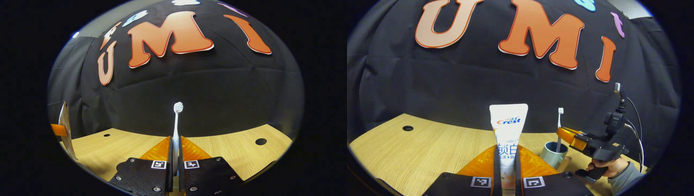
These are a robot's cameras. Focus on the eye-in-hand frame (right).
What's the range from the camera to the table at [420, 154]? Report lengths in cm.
24.5 cm
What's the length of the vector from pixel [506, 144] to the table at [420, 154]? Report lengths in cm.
39.5 cm
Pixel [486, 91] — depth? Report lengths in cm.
47.7 cm
